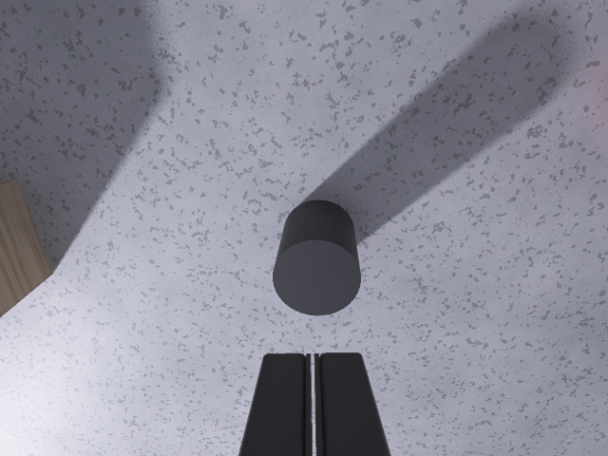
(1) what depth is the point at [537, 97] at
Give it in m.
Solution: The point at [537, 97] appears at a camera distance of 0.166 metres.
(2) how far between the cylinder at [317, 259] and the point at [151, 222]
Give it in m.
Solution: The real-world distance between the cylinder at [317, 259] and the point at [151, 222] is approximately 0.096 metres.
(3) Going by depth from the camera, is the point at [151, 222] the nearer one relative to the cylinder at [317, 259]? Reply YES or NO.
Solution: NO.
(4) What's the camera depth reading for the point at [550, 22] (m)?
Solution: In this image, the depth of the point at [550, 22] is roughly 0.155 metres.
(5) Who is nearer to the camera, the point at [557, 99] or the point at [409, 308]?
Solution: Depth-wise, of the point at [557, 99] and the point at [409, 308], the nearer is the point at [557, 99].
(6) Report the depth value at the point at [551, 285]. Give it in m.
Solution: The point at [551, 285] appears at a camera distance of 0.204 metres.
